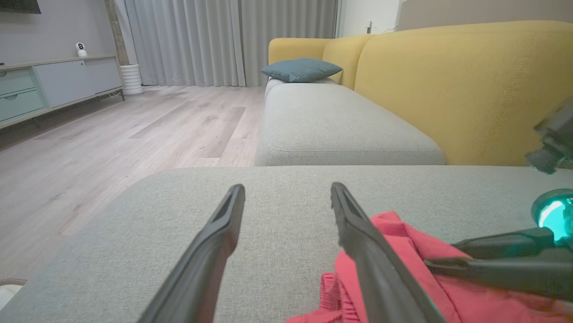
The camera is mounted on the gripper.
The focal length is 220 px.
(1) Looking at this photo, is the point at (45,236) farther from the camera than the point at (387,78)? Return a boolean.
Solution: False
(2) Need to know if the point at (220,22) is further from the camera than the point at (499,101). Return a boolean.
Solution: True
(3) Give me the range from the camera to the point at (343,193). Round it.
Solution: Close to 0.10 meters.
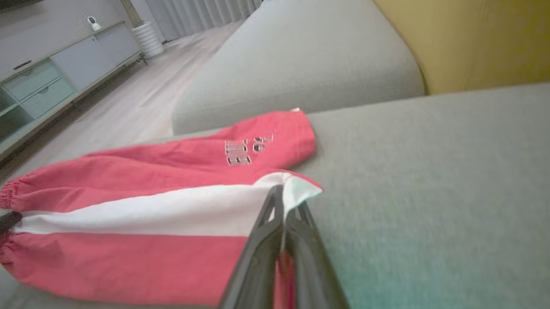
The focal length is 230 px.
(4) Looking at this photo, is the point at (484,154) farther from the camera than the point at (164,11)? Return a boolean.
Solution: False
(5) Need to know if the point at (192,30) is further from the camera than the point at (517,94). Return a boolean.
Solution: True
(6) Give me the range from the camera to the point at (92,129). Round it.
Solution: Close to 1.70 meters.
